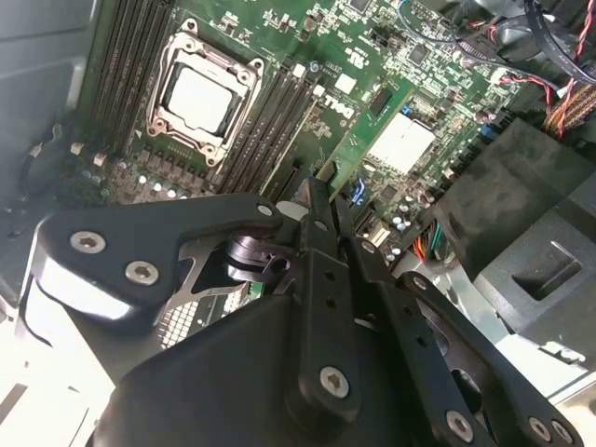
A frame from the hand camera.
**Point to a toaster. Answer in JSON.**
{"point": null}

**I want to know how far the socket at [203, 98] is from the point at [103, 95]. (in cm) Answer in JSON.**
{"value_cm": 8.6}

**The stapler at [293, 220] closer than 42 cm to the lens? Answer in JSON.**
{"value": null}

